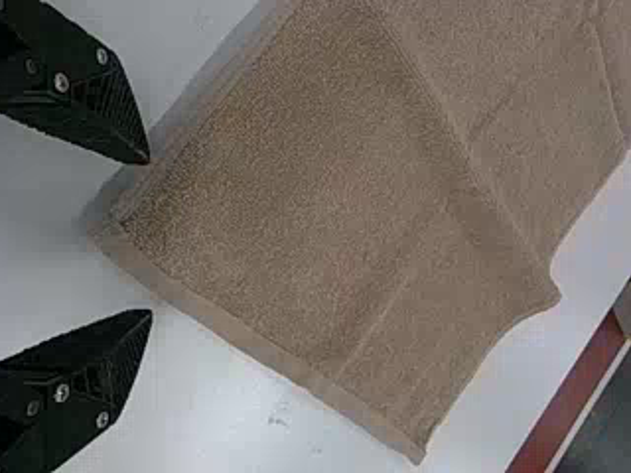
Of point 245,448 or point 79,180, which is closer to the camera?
point 79,180

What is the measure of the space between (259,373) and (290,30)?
0.664 ft

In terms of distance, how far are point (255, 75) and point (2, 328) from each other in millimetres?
172

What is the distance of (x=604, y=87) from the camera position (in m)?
0.382

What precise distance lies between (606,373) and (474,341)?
291.2 centimetres

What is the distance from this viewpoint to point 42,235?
0.190 meters

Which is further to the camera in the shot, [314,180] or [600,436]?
[600,436]

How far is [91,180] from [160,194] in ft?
0.104

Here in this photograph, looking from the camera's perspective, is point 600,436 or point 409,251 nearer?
point 409,251

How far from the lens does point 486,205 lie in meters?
0.336

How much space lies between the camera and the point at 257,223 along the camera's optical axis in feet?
0.800

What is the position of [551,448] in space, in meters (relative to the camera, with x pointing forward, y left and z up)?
(2.494, -1.365, -1.229)

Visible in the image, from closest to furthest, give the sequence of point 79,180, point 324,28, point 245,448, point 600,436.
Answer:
point 79,180 < point 324,28 < point 245,448 < point 600,436

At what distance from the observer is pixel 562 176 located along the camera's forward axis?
381 millimetres

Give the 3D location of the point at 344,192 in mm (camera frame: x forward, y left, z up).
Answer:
(270, -18, 28)

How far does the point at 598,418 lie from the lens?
2767 mm

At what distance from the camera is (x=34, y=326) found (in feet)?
0.645

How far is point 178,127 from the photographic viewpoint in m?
0.214

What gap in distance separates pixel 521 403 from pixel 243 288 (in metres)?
0.361

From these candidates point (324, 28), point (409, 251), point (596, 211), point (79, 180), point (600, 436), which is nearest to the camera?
point (79, 180)

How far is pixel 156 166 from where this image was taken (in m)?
0.210

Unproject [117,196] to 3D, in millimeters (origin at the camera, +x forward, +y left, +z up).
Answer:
(204, 96, 20)

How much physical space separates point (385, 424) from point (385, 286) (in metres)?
0.120
